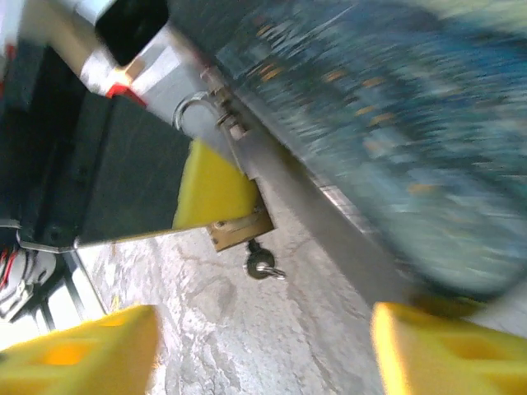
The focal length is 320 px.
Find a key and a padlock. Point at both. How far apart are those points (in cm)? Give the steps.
Key: at (259, 265), depth: about 15.2 cm
Padlock: at (240, 233), depth: about 14.4 cm
Gap across the image: about 1.8 cm
Depth gap = 15.2 - 14.4 = 0.8 cm
Total distance = sqrt(gap across the image^2 + depth gap^2) = sqrt(1.8^2 + 0.8^2) = 2.0 cm
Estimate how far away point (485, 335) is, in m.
0.071
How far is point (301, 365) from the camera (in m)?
0.172
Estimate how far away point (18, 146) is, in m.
0.101
